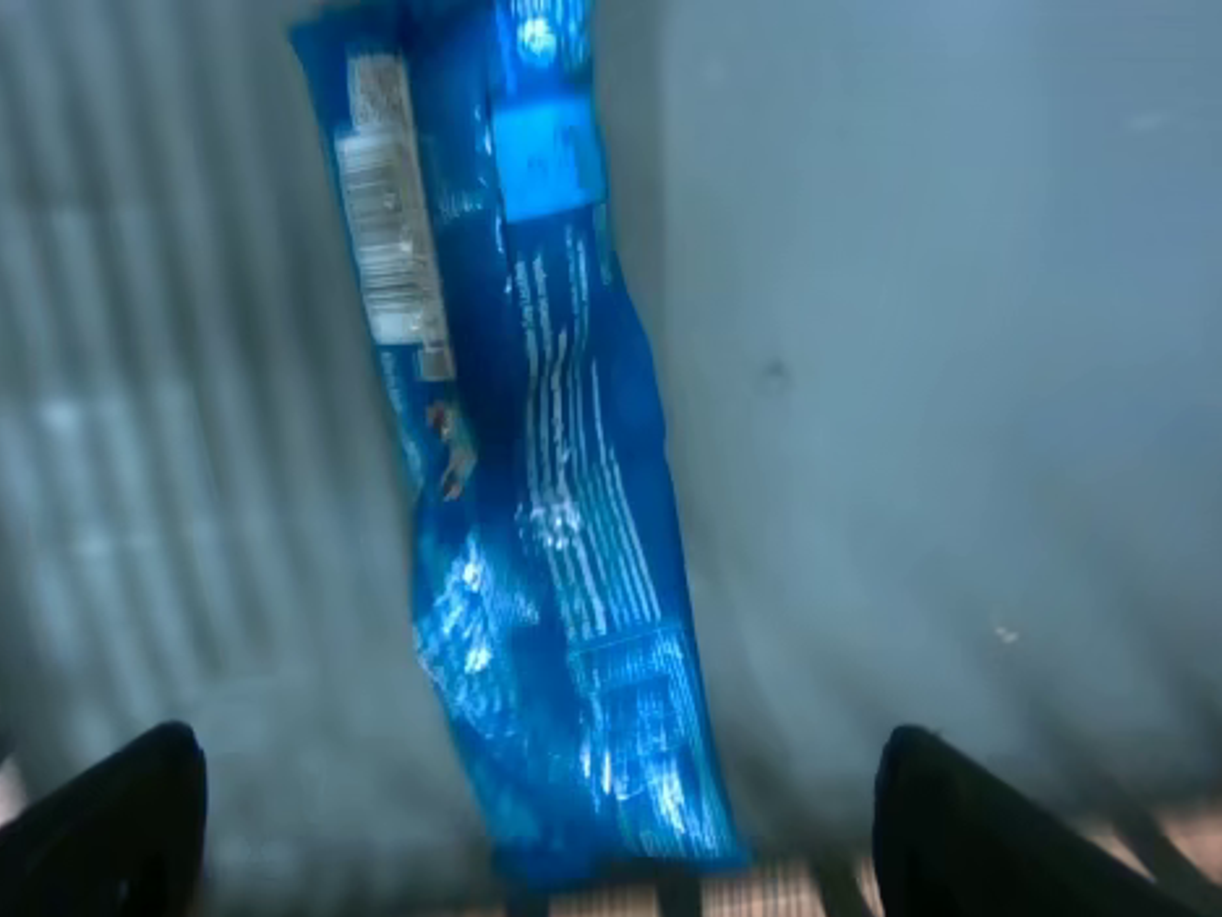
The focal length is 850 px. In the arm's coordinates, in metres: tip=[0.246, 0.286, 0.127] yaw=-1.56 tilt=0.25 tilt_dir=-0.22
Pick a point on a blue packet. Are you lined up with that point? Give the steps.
Blue packet: pixel (541, 497)
Spot straight below the gripper: (505, 558)
Error right in the picture ≈ 0.007 m
Error up in the picture ≈ 0.013 m
Picture right, in the arm's axes = (cos(yaw), sin(yaw)) = (cos(-1.56), sin(-1.56)) = (0.011, -1.000)
Picture up, in the arm's axes = (-sin(yaw), cos(yaw)) = (1.000, 0.011)
Move = error right * picture right + error up * picture up = 0.007 * (0.011, -1.000) + 0.013 * (1.000, 0.011) = (0.013, -0.007) m
Target = tip + move = (0.246, 0.286) + (0.013, -0.007) = (0.259, 0.279) m
Length of the move = sqrt(0.013^2 + (-0.007)^2) = 0.015 m
Lined up (within 0.02 m)? 0.015 < 0.02, so yes
